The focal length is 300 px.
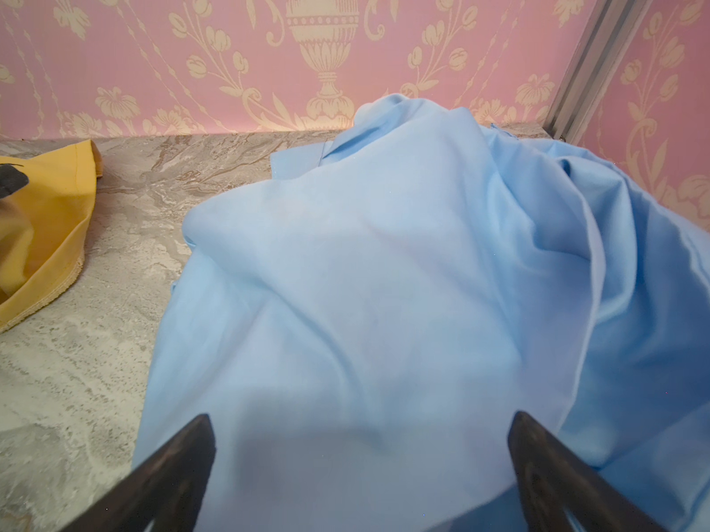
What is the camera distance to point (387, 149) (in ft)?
0.521

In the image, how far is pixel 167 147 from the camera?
363 millimetres

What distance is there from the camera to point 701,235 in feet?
0.404

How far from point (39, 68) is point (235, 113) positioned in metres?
0.223

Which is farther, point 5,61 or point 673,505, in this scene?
point 5,61

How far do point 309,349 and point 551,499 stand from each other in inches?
3.34

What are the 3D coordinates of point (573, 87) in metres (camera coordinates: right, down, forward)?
(0.278, -0.214, 0.373)

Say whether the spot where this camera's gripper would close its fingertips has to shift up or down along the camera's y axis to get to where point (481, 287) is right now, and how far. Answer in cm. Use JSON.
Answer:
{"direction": "up", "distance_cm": 3.9}

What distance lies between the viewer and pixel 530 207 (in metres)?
0.152

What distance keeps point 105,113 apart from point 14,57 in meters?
0.090

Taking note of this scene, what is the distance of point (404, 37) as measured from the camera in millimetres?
347

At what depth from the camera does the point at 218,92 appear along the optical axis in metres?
0.382

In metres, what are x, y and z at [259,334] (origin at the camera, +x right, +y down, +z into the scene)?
(-0.040, 0.027, 0.127)

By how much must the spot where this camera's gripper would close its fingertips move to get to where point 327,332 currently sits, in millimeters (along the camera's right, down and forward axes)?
(-11, -24, 24)

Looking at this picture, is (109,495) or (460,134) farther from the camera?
(460,134)

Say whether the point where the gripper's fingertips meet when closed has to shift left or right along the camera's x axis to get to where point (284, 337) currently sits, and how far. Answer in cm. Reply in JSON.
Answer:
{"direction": "left", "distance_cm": 2.9}

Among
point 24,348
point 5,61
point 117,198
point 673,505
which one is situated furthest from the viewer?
point 5,61

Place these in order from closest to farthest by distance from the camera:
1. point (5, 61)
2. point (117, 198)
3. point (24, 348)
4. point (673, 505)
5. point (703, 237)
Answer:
1. point (673, 505)
2. point (703, 237)
3. point (24, 348)
4. point (117, 198)
5. point (5, 61)

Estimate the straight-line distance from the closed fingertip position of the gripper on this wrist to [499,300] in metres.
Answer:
0.090

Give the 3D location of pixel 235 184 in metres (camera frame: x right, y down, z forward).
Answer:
(-0.125, -0.081, 0.313)

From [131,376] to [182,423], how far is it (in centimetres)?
9.0

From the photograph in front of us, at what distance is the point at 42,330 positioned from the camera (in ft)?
0.680

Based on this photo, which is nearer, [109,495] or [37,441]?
[109,495]

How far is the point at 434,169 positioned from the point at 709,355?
0.128 metres

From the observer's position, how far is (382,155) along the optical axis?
0.158 m

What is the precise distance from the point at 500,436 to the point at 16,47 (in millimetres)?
581

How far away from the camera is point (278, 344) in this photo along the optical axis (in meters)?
0.123
